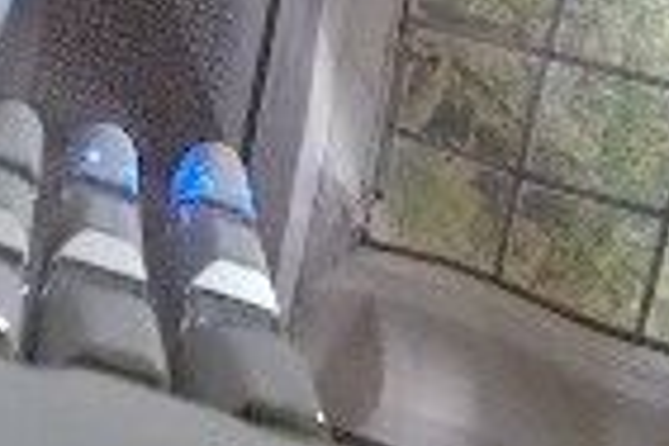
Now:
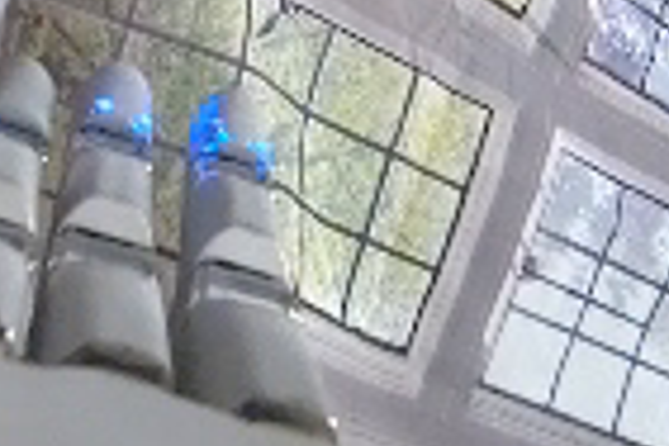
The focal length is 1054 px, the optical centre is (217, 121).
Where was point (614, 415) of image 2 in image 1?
out of view
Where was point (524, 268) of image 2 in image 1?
out of view
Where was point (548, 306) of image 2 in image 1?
out of view
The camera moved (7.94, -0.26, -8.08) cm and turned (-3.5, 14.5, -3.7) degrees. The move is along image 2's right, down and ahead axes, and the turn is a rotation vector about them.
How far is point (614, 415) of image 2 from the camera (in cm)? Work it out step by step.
Same point in image 1: out of view, so can't triangulate
Estimated depth ≈ 78.4 cm
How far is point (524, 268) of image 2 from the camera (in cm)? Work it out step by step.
Same point in image 1: out of view, so can't triangulate
Estimated depth ≈ 73.7 cm
